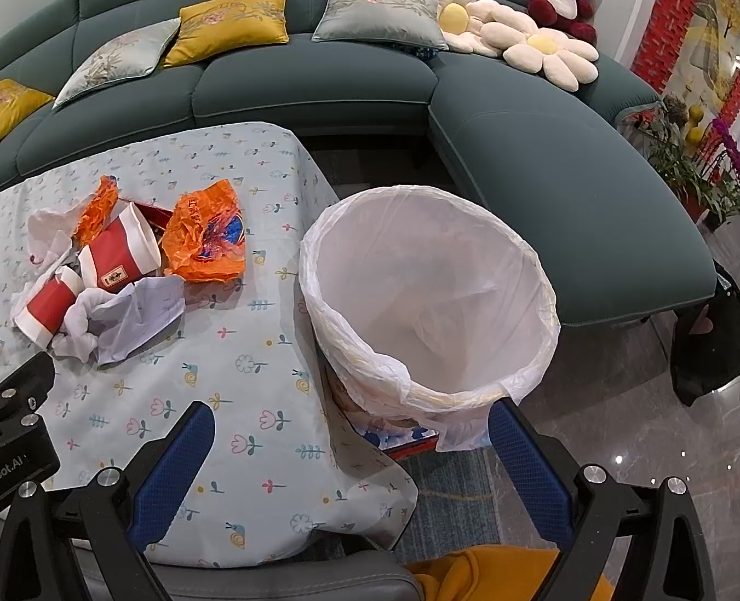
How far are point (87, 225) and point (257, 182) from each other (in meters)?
0.22

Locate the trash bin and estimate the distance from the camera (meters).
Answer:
(431, 292), 0.485 meters

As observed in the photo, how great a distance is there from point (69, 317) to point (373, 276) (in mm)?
369

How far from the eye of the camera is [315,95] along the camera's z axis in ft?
2.64

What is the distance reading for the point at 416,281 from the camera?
0.48 metres

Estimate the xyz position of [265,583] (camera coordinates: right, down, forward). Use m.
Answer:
(-0.071, 0.201, 0.169)

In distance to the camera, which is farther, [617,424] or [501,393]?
[617,424]

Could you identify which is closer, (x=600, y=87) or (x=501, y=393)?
(x=501, y=393)

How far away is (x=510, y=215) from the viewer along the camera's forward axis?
586mm

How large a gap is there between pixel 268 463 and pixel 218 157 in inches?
16.05

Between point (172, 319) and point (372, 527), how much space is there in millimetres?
259

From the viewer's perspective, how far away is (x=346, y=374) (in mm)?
270

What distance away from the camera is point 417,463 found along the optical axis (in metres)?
0.64

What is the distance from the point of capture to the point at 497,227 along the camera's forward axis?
0.36 metres

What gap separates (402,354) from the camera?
50.4 centimetres

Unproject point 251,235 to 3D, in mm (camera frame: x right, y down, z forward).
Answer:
(-126, -70, 343)

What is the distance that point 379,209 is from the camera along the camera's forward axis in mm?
373

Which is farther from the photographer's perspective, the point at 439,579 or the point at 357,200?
the point at 357,200

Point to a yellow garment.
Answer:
[488, 600]
